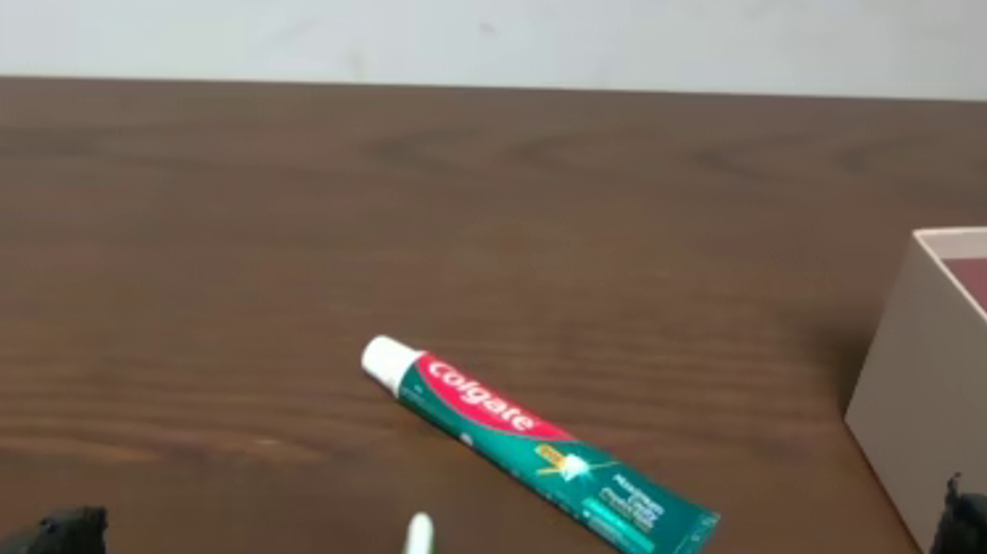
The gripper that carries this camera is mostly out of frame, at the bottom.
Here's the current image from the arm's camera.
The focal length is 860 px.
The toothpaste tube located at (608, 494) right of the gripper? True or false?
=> True.
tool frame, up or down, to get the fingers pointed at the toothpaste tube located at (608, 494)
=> Down.
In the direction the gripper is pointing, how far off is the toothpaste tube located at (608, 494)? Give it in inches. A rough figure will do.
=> 6 inches.
